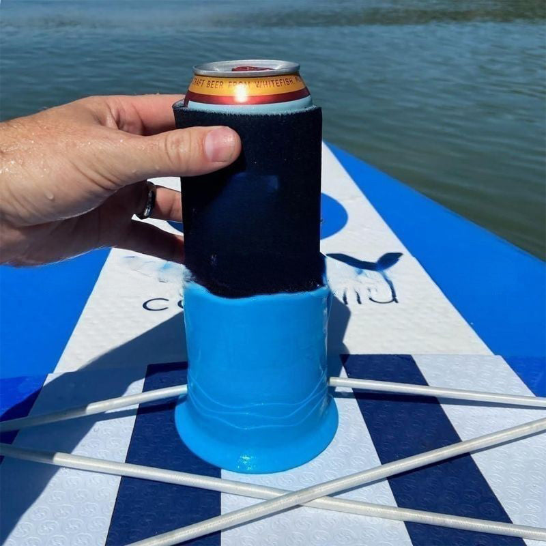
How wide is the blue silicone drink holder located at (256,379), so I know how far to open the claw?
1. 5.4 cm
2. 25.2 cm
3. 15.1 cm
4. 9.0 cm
4
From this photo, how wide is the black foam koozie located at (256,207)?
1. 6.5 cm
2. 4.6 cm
1
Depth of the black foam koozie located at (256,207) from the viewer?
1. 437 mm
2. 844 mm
1
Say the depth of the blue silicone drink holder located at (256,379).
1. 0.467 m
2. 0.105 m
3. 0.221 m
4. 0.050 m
1
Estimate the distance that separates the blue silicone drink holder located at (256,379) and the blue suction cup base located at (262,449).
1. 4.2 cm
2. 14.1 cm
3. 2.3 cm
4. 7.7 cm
1
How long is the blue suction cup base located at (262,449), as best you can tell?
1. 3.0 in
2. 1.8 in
1
